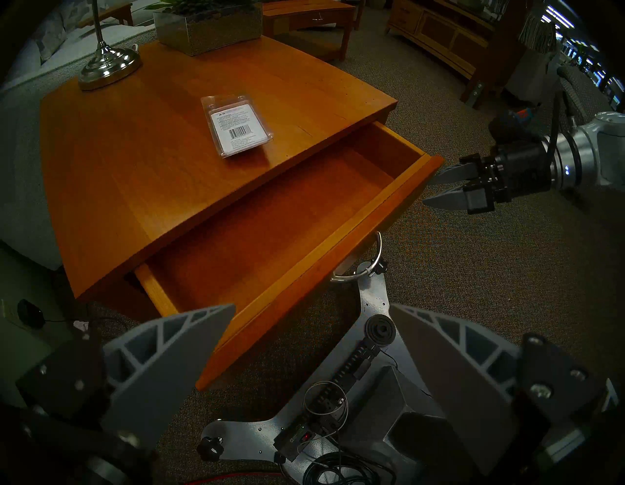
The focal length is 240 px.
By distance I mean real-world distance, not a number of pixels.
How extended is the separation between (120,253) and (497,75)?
100.18 inches

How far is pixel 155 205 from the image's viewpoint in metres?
0.245

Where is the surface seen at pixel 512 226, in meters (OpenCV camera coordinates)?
(1.093, -0.095, 1.153)

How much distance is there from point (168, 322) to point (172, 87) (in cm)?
46.4

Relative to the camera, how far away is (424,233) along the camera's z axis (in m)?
1.048

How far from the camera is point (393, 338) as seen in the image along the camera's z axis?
0.699 m

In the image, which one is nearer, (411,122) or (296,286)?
(296,286)

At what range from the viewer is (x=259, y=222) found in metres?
0.370

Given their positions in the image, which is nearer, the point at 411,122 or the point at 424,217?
the point at 424,217

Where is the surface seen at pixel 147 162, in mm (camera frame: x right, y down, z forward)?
(-209, -102, 274)

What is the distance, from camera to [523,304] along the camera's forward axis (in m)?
0.927

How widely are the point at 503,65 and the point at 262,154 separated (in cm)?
235.1

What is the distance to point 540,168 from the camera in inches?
9.23

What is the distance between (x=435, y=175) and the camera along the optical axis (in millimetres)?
377

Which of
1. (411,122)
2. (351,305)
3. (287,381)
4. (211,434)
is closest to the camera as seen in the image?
(211,434)

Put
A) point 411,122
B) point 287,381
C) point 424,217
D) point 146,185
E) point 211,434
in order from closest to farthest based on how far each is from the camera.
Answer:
point 146,185 → point 211,434 → point 287,381 → point 424,217 → point 411,122

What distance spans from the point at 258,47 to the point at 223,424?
93.0cm

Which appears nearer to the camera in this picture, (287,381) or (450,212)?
(287,381)

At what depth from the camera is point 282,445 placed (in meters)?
0.511

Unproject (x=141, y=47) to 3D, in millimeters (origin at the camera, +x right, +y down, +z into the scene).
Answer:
(-432, -498, 465)

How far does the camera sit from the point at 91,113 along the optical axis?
0.321 meters

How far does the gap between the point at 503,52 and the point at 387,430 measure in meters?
2.474

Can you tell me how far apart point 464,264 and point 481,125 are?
1367 millimetres
